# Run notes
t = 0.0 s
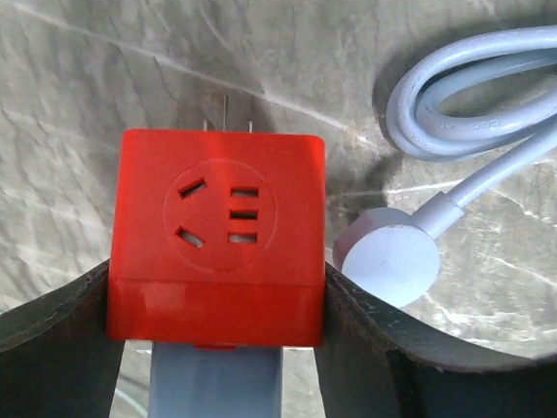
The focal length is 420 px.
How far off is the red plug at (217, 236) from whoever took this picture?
Around 112 mm.
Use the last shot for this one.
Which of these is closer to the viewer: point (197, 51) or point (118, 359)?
Point (118, 359).
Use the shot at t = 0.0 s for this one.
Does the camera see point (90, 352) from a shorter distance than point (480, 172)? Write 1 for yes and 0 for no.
1
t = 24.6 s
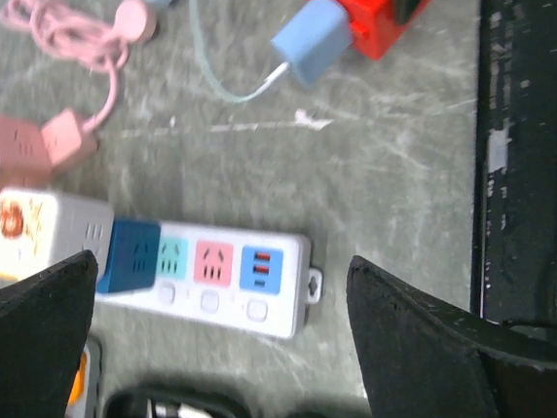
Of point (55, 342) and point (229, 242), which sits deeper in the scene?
Point (229, 242).
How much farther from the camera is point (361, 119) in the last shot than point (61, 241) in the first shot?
162 mm.
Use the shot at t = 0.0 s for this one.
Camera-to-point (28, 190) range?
Around 169 mm.
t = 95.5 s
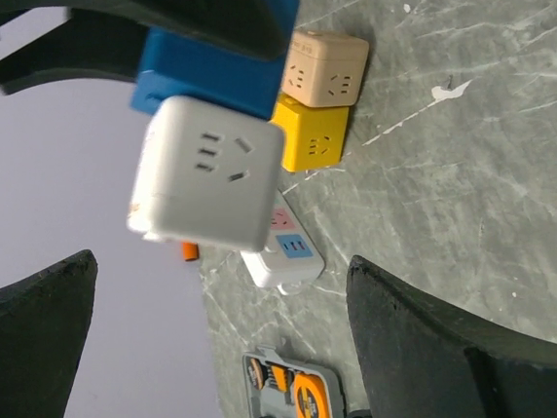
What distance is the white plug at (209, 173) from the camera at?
Around 171 mm.
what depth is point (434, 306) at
Around 100 mm.
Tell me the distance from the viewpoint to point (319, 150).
Around 410 mm.
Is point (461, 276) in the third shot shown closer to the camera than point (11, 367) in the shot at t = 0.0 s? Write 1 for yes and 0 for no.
0
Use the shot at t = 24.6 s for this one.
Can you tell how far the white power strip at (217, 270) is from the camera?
Around 339 mm.
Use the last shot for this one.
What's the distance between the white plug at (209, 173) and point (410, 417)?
Around 113 mm.
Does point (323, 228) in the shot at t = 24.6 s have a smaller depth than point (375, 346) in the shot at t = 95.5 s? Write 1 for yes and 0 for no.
0
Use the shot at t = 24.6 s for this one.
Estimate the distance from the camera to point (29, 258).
Around 248 mm.
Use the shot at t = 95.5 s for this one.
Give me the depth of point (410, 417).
Around 95 mm.
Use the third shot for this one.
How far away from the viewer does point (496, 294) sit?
Around 306 mm.
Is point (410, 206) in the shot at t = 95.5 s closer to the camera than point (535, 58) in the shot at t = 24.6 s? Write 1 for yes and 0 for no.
0
